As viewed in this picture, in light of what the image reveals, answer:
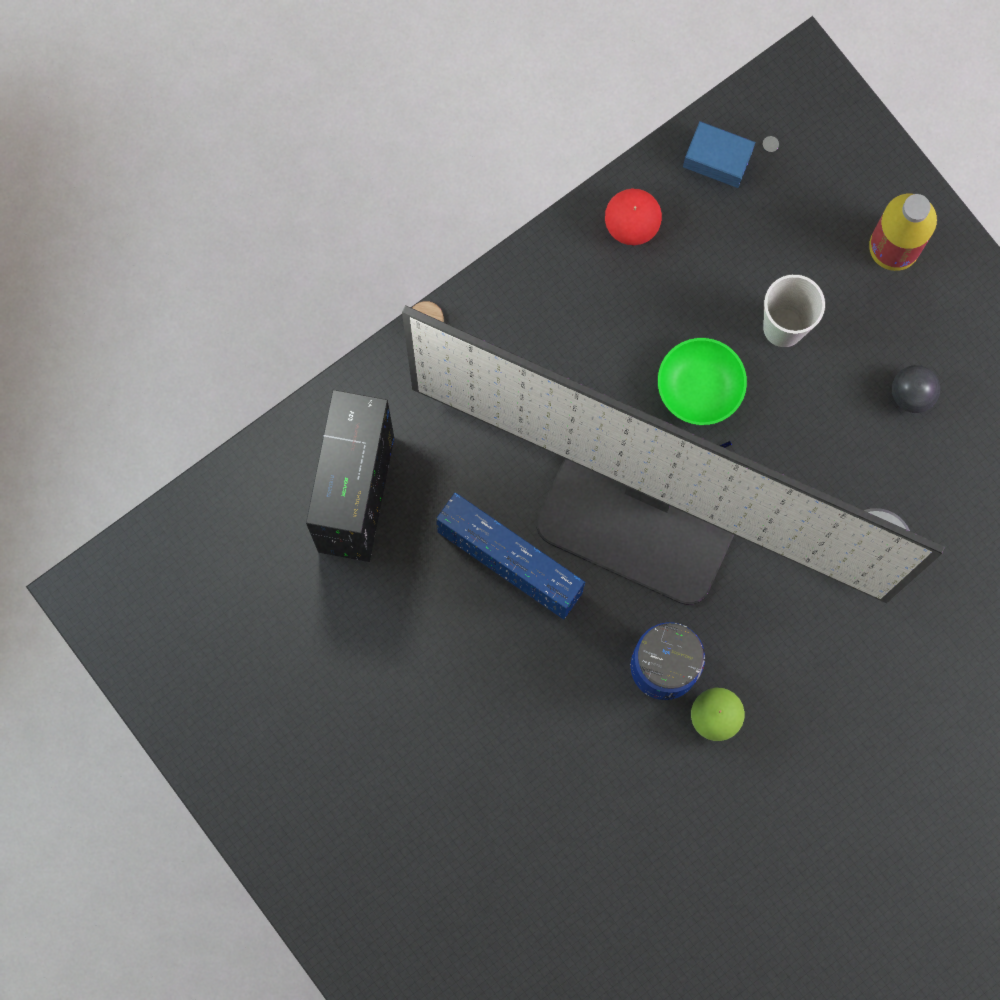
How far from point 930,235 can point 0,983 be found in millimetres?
1754

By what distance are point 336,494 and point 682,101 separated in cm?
137.2

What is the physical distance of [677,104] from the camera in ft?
13.113

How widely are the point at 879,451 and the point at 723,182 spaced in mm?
377

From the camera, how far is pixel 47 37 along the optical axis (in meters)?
4.011

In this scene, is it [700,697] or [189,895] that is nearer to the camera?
[700,697]

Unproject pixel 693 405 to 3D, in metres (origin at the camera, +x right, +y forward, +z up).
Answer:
(0.230, 3.090, 0.113)

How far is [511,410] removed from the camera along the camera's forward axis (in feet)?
9.333

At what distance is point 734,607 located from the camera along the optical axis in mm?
3052

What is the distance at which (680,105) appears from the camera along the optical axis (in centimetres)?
399.7

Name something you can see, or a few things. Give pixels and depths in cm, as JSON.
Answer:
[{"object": "block", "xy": [718, 154], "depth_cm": 310.5}, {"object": "bottle", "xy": [903, 231], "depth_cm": 299.7}]

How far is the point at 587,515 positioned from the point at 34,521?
1144 mm

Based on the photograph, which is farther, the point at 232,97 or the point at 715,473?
the point at 232,97

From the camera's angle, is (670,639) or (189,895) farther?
(189,895)

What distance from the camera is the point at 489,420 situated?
116.21 inches

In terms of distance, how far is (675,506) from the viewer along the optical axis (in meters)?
2.948

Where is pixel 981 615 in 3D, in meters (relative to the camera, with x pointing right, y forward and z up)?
(0.566, 3.052, -0.136)

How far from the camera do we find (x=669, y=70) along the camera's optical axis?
4006mm
